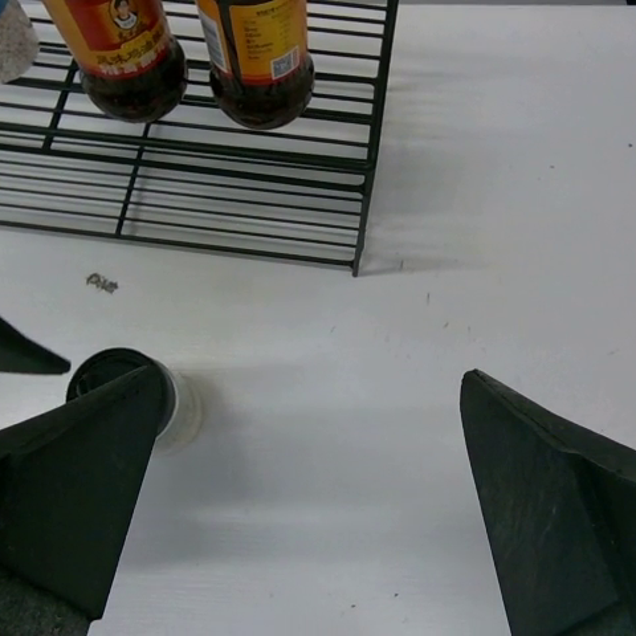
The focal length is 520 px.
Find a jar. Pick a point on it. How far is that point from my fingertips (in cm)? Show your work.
Where the fingertips would meet: pixel (307, 381), depth: about 14.9 cm
Jar: pixel (123, 47), depth: about 27.7 cm
Forward = object depth - fingertip depth = 27.7 - 14.9 = 12.8 cm
Right of the fingertips: about -10.4 cm
Down from the fingertips: about -16.3 cm
Total distance = sqrt(forward^2 + right^2 + down^2) = sqrt(12.8^2 + (-10.4)^2 + (-16.3)^2) = 23.2 cm
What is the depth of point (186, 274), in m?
0.455
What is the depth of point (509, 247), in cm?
46.6
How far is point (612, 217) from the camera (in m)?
0.477
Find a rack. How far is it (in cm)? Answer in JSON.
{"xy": [23, 155], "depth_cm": 48.5}
